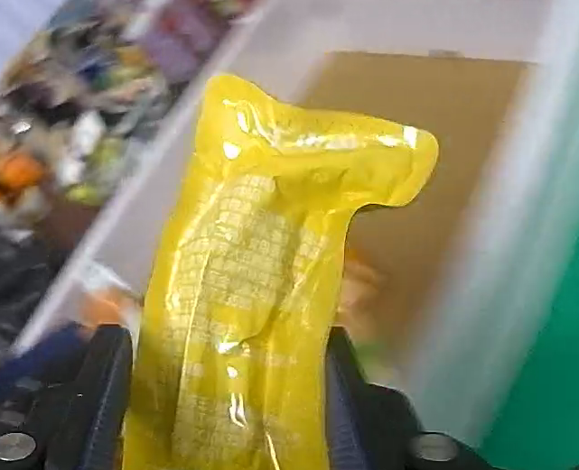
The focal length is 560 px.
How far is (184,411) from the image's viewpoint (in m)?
0.107

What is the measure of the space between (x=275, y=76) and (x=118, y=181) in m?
0.329

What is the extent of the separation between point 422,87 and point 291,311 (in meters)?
0.398

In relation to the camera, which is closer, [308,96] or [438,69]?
[438,69]

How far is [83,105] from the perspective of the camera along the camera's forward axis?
93.2 centimetres

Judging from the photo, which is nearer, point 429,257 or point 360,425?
point 360,425

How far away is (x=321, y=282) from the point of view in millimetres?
122

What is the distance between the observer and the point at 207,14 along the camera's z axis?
2.834ft

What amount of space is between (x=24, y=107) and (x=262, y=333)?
89.3 centimetres

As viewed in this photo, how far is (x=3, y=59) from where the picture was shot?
2.424 metres

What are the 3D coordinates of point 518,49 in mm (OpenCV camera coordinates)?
(196, -150, 421)

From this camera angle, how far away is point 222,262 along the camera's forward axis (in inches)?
4.64

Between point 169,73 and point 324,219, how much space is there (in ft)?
2.308

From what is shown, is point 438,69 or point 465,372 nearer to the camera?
point 465,372

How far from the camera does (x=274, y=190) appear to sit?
0.124m

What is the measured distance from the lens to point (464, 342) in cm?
26.9

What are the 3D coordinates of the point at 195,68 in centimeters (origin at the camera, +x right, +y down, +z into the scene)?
(-15.0, -27.3, 87.3)

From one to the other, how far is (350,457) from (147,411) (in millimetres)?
44

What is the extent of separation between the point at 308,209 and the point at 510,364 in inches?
9.56

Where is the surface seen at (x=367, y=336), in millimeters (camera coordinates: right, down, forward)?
(54, 69, 374)

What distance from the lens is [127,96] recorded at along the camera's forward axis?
788 millimetres

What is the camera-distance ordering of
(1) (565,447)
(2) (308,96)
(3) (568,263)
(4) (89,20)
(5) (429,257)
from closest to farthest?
(1) (565,447), (3) (568,263), (5) (429,257), (2) (308,96), (4) (89,20)

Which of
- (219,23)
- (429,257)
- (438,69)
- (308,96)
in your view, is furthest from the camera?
(219,23)
